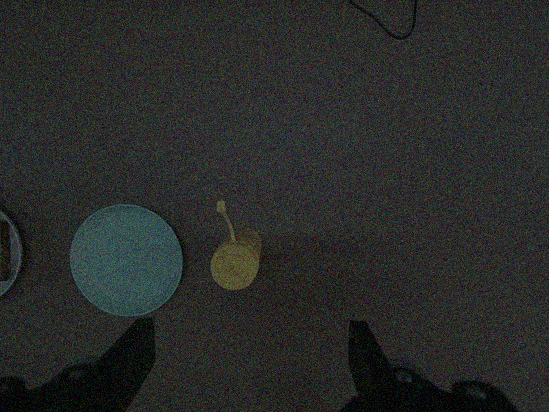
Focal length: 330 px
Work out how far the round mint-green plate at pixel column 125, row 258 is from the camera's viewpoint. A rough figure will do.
approximately 59 centimetres
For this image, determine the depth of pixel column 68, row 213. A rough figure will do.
approximately 59 centimetres
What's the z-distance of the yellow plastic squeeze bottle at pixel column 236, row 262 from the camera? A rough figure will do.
approximately 42 centimetres
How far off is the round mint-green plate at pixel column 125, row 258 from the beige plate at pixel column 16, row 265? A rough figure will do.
approximately 19 centimetres
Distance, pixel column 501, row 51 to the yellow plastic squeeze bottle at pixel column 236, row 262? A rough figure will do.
approximately 57 centimetres
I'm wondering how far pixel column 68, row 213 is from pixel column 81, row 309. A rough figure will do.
approximately 18 centimetres
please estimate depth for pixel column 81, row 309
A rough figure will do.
approximately 61 centimetres
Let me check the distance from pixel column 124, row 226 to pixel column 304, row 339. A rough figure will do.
approximately 38 centimetres
